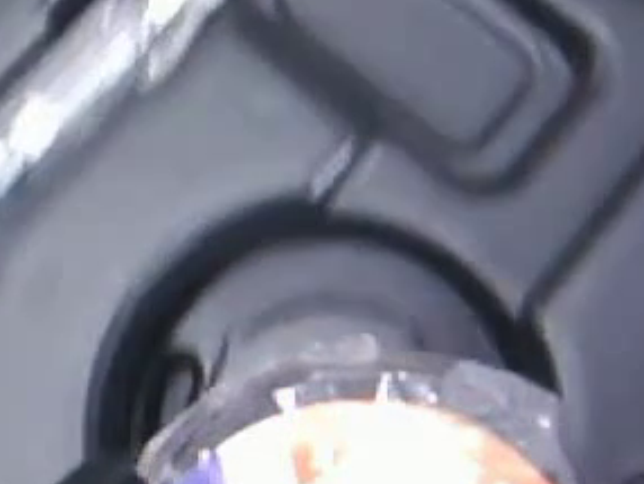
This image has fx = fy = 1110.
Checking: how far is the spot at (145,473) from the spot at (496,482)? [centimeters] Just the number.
3.6

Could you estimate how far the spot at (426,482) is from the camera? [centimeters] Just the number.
10.0

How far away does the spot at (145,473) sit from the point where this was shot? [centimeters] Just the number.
11.2

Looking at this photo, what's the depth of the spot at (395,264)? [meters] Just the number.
0.154

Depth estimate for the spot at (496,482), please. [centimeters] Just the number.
10.1

